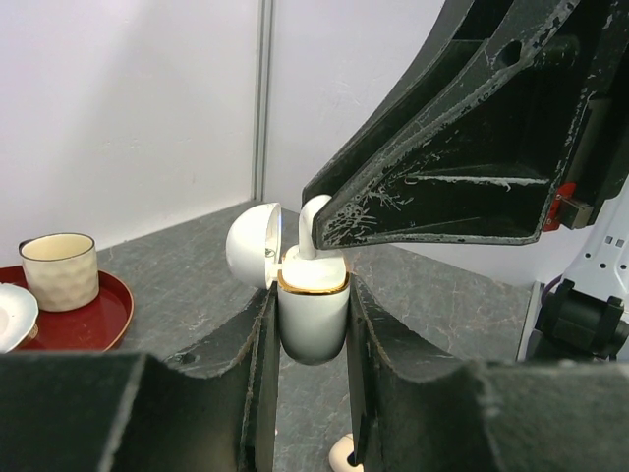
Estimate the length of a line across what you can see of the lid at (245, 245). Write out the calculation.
Real size ≈ 1.9 cm
Edge pixels: (226, 245), (280, 245)
Size in pixels = 280 − 226 = 54 px
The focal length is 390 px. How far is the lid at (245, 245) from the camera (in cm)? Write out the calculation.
Depth = focal length × real size ÷ size in pixels = 390 × 1.9 ÷ 54 = 13.7 cm
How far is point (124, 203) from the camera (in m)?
0.765
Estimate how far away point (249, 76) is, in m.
0.947
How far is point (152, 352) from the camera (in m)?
0.492
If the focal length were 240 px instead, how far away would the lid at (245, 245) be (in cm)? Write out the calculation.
Depth = focal length × real size ÷ size in pixels = 240 × 1.9 ÷ 54 = 8.4 cm
